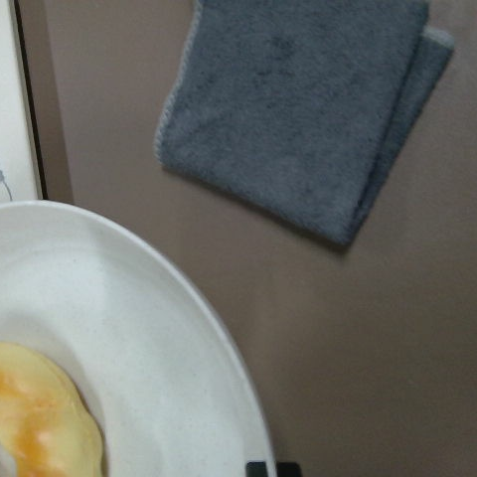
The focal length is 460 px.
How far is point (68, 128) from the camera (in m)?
0.302
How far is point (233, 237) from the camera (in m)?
0.268
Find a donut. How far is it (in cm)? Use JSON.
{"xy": [3, 388], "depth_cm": 18.1}
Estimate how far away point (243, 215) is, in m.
0.265
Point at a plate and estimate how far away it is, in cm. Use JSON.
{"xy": [43, 275], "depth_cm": 19.2}
